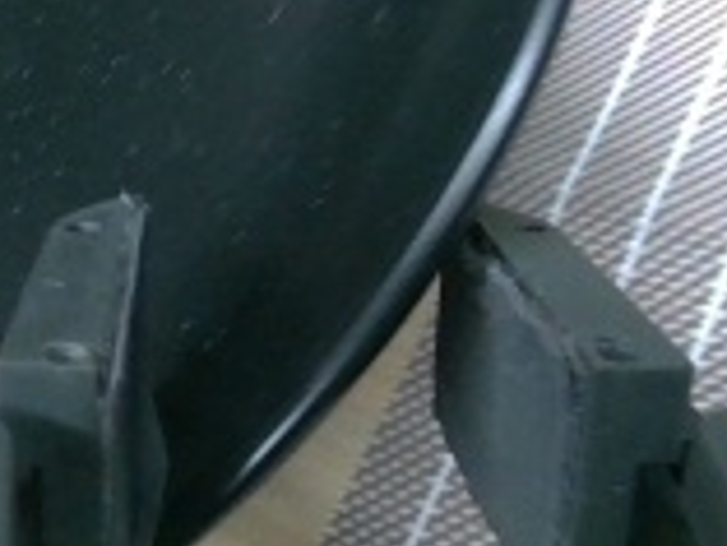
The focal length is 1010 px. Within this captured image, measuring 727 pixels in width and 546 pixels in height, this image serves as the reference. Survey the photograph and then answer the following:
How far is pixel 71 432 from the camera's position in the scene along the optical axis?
7.2 cm

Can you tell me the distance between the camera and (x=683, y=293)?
156 millimetres

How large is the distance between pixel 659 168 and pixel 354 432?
63mm

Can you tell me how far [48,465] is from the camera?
0.07 metres

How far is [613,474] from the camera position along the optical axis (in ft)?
0.25

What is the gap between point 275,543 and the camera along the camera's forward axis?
0.16m

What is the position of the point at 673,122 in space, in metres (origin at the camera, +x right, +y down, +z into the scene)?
(0.048, -0.024, 0.168)

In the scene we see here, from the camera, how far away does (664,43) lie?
0.569 ft

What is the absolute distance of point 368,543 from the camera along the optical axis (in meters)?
0.15

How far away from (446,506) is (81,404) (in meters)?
0.09

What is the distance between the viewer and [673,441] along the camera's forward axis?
0.08 metres

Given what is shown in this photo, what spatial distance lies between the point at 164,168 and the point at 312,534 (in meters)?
0.06

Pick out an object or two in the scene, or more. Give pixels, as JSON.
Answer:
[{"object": "plate", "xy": [113, 6]}]

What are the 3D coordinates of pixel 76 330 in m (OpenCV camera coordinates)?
(-0.022, 0.005, 0.076)
